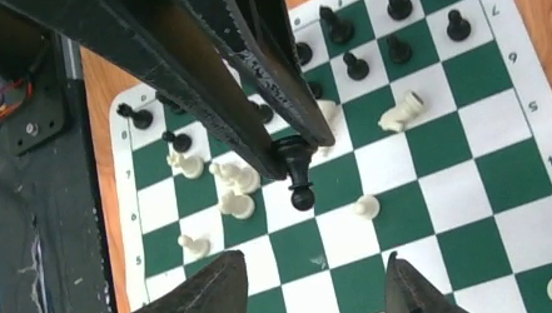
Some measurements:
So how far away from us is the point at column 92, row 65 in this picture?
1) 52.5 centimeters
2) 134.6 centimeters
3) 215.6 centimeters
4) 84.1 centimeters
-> 1
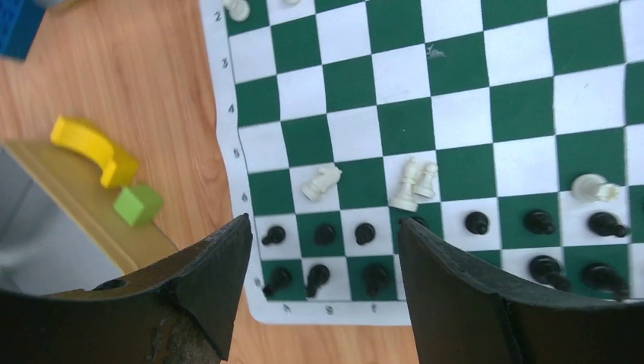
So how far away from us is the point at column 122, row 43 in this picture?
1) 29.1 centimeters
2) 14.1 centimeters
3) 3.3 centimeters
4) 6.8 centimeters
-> 1
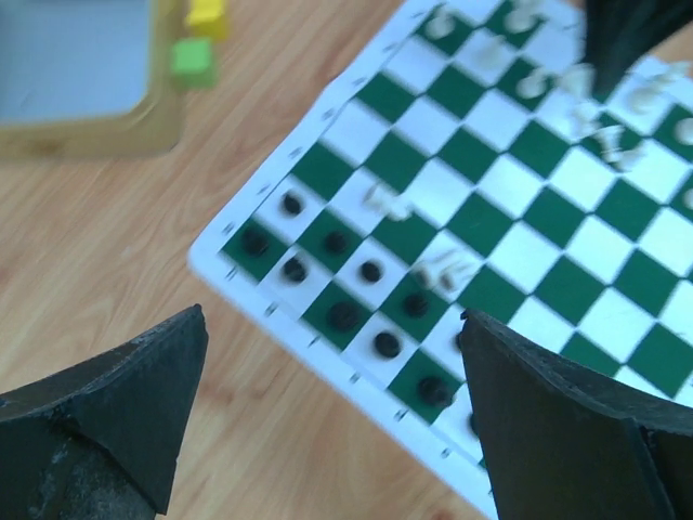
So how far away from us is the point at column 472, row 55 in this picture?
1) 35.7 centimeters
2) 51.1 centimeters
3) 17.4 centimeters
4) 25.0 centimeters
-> 1
